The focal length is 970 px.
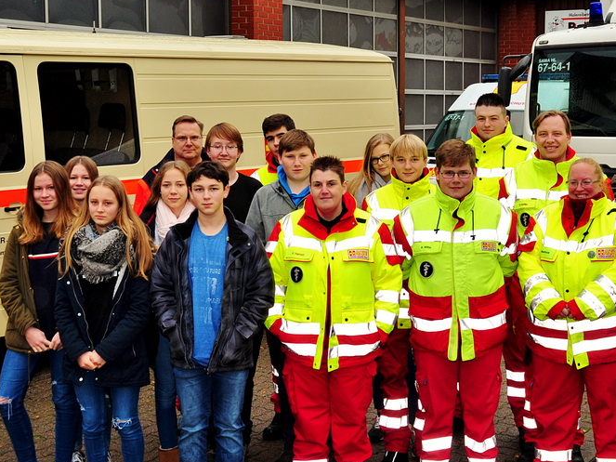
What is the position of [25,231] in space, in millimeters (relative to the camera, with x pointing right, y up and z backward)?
(-1455, -2, -5191)

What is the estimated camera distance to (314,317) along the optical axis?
16.1 feet

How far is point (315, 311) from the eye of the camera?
4.91 m

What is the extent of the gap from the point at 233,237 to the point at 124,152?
136 inches

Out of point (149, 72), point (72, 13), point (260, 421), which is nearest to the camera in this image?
point (260, 421)

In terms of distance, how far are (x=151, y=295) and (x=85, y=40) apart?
144 inches

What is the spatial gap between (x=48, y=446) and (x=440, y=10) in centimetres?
1551

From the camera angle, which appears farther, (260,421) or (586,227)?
(260,421)

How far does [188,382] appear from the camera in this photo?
4.96 m

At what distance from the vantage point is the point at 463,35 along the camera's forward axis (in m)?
20.8

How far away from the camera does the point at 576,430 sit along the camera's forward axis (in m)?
5.29

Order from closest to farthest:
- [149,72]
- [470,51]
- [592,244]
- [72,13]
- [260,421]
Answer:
[592,244] < [260,421] < [149,72] < [72,13] < [470,51]

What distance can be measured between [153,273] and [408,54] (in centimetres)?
1474

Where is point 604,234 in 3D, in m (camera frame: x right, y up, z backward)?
(1.49, -0.02, -4.79)

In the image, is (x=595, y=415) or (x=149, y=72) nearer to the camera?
(x=595, y=415)

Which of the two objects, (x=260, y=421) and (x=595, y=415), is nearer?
(x=595, y=415)

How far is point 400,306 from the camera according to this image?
16.8ft

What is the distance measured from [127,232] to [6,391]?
41.4 inches

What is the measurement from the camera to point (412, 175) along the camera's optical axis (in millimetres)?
5501

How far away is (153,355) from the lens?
17.5ft

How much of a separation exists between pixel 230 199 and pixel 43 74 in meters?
2.24

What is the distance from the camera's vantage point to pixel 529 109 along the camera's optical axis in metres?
9.96

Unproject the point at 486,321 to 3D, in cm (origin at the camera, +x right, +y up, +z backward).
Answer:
(91, -46, -495)
